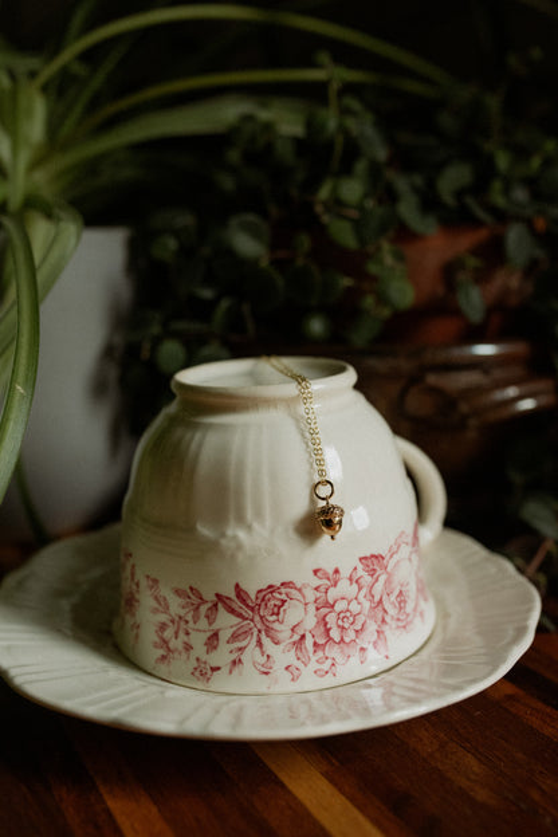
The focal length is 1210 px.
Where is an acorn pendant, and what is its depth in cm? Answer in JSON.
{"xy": [327, 510], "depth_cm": 31.4}
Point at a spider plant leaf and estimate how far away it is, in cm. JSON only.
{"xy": [171, 128], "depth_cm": 43.8}
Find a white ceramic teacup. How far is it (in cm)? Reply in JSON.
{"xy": [267, 537], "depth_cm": 31.7}
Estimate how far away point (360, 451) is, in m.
0.332
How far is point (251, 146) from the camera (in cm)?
43.7
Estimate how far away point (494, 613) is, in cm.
35.1
